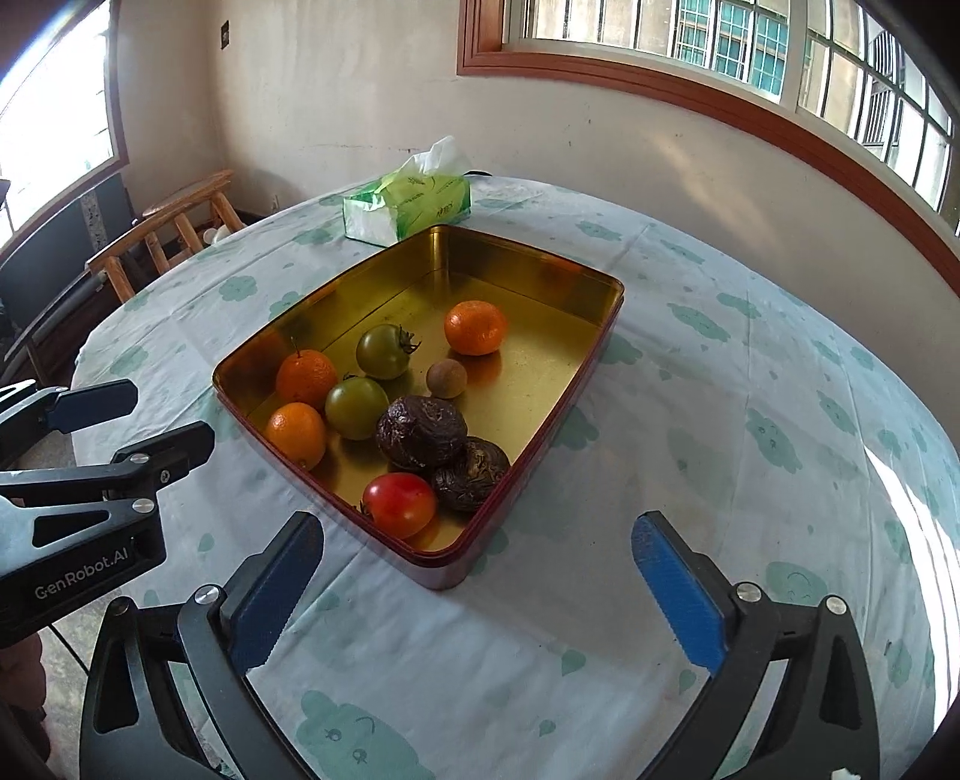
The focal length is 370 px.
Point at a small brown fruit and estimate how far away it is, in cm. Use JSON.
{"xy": [446, 378], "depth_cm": 22.0}
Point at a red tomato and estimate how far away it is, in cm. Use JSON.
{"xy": [399, 504], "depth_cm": 15.9}
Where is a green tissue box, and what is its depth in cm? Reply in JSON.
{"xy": [408, 204], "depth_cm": 34.4}
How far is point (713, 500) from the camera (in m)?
0.190
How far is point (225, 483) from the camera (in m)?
0.184
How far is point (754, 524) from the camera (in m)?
0.177
